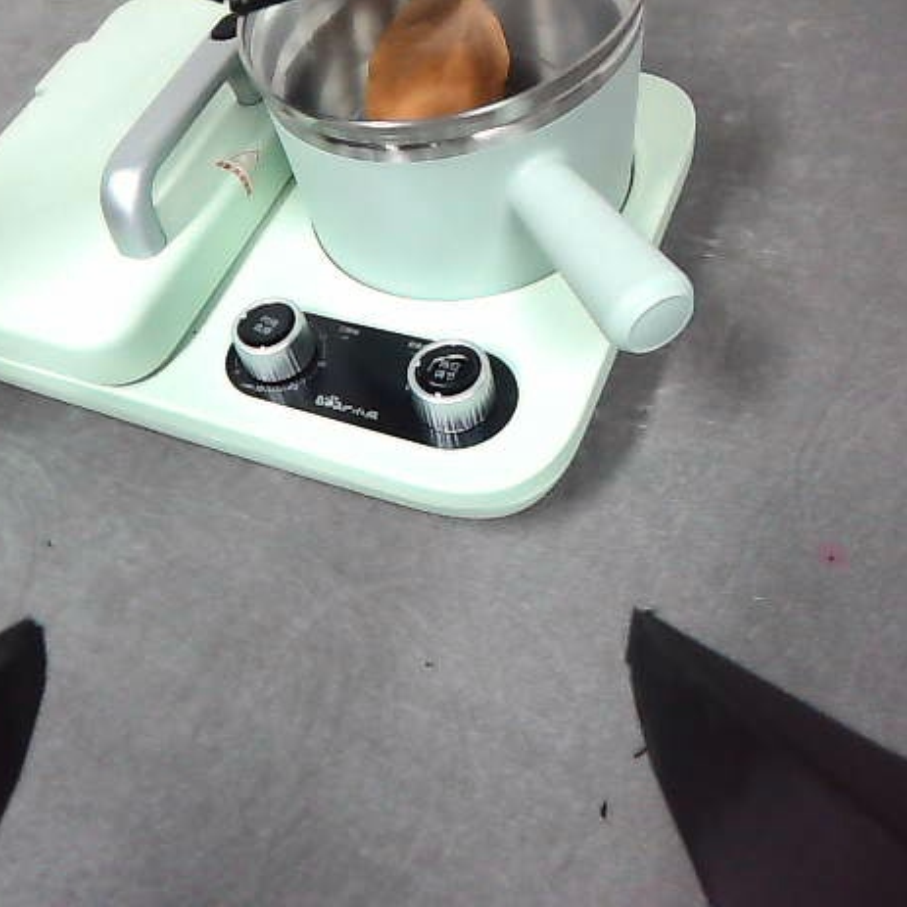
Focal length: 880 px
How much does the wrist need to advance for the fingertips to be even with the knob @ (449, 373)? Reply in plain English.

About 9.1 inches, forward only.

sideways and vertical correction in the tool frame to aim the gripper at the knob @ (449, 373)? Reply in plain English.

Go 1.8 inches right and 1.3 inches down.

